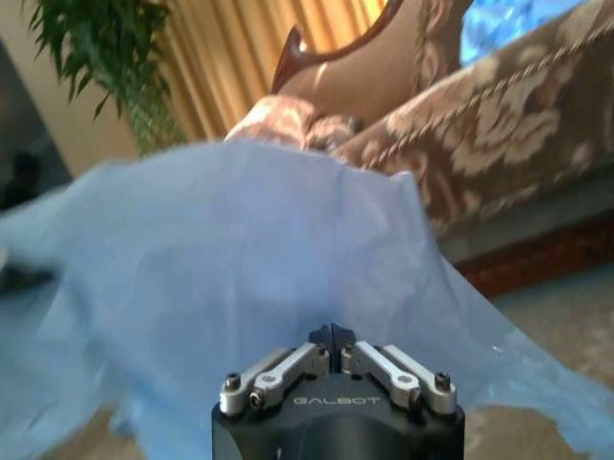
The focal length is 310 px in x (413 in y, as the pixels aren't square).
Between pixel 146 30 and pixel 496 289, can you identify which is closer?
pixel 496 289

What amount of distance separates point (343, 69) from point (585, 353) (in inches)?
50.88

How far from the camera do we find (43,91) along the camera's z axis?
1.957 meters

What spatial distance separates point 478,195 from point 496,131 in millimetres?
99

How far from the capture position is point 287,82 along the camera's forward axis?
1706mm

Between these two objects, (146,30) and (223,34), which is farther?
(223,34)

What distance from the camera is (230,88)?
2.560m

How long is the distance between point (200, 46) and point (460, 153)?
2.380 meters

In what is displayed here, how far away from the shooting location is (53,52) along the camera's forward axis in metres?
1.785

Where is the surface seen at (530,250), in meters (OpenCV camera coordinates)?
(0.507, 0.025, 0.713)

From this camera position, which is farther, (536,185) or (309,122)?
(309,122)

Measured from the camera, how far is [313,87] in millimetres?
1619

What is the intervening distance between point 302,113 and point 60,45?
1.527m

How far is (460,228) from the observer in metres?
0.675

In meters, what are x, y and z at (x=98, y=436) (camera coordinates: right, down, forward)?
(-0.962, 0.684, 1.408)

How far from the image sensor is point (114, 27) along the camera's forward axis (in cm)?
174.8

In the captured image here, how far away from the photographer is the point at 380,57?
1481 millimetres
